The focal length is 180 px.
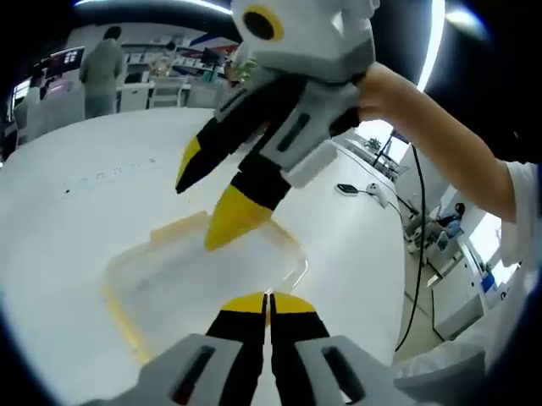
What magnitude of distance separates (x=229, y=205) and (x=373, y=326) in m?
0.288

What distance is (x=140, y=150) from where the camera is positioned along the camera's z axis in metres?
0.346

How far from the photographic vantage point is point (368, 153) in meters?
2.613

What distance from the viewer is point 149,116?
566 mm

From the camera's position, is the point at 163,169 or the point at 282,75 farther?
the point at 163,169

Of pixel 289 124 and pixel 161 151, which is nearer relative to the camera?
pixel 289 124

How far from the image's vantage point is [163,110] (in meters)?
0.690

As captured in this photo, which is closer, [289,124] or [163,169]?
[289,124]

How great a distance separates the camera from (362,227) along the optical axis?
426 millimetres

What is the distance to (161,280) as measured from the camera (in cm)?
16.8

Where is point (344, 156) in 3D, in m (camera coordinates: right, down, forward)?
(0.528, -0.367, 1.119)

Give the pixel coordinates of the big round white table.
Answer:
[59, 220]

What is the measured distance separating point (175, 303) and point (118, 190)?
225 millimetres

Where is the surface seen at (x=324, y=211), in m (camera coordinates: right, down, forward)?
(0.137, 0.005, 0.417)

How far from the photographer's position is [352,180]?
0.733 meters

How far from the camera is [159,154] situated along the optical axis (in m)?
0.362

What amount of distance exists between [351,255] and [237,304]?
0.303m

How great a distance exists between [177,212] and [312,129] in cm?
24.3
